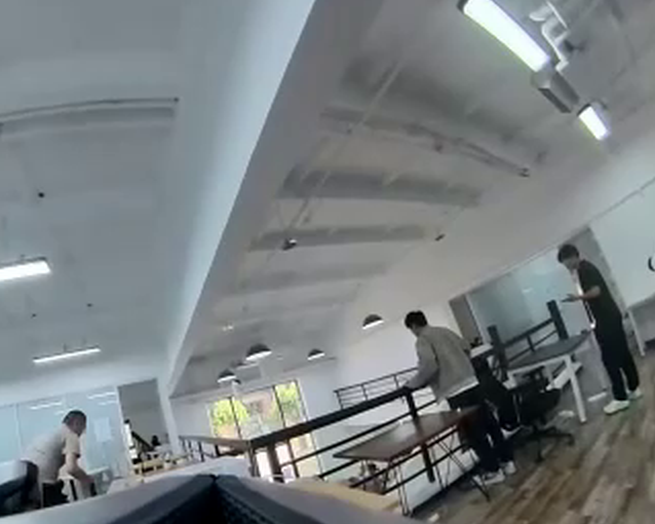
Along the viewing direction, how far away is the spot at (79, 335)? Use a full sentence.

The spot at (79, 335) is at a depth of 4.68 m.

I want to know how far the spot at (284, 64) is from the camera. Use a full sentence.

The distance from the camera to the spot at (284, 64) is 0.99 m.

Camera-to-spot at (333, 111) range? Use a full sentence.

From where the picture was taken, the spot at (333, 111) is about 2.86 m away.

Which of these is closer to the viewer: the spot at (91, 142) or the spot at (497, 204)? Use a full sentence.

Depth-wise, of the spot at (91, 142) and the spot at (497, 204), the nearer is the spot at (91, 142).

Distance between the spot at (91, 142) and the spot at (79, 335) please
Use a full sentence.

The spot at (91, 142) and the spot at (79, 335) are 4.58 m apart.

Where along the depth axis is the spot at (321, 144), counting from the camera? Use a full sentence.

Seen from the camera, the spot at (321, 144) lies at a depth of 3.56 m.

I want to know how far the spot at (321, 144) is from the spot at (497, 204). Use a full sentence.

The straight-line distance between the spot at (321, 144) and the spot at (497, 204) is 4.46 m.

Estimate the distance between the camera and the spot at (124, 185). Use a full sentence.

The scene depth at the spot at (124, 185) is 2.74 m.

